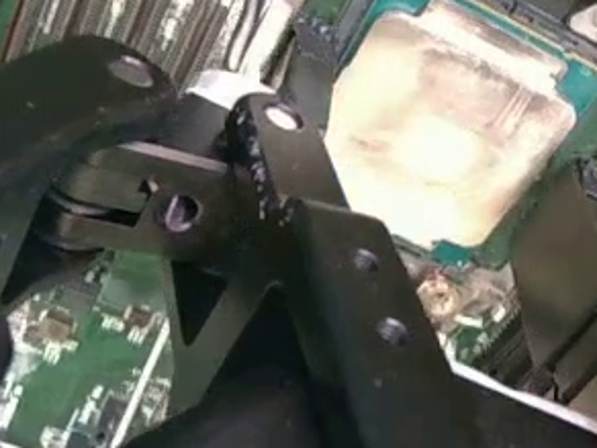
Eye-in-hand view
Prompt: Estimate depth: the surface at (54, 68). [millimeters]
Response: 100 mm

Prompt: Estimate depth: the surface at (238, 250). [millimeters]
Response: 109 mm

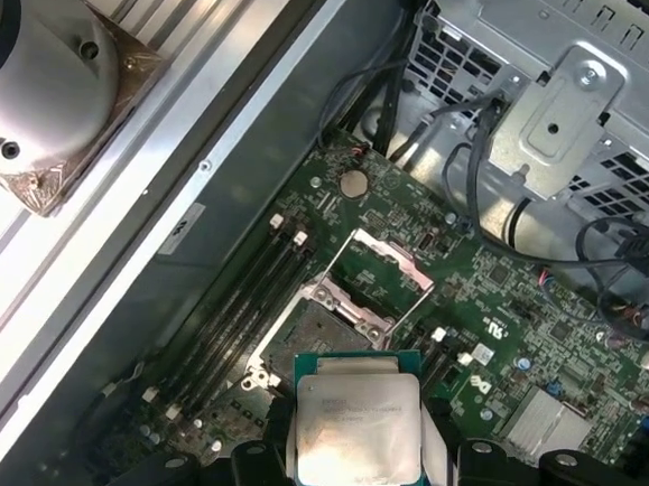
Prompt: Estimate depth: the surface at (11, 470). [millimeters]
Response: 221 mm

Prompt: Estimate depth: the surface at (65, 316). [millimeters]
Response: 173 mm

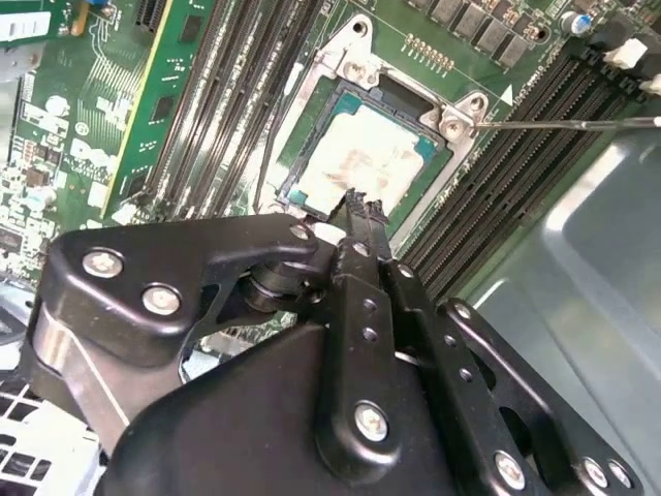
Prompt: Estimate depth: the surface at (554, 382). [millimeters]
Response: 157 mm

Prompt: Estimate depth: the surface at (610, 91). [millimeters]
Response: 162 mm

